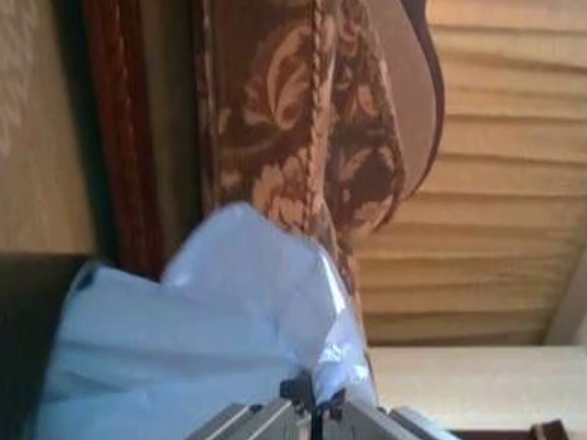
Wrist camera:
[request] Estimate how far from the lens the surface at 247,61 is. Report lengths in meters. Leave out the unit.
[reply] 0.71
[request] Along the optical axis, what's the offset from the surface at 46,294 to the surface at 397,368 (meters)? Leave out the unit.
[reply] 2.77
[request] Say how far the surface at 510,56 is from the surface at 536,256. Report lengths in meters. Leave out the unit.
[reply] 1.07
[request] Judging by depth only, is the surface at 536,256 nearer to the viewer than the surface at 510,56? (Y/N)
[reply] N
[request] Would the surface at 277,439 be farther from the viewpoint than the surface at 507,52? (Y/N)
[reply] N
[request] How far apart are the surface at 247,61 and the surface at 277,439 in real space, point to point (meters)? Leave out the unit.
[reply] 0.61
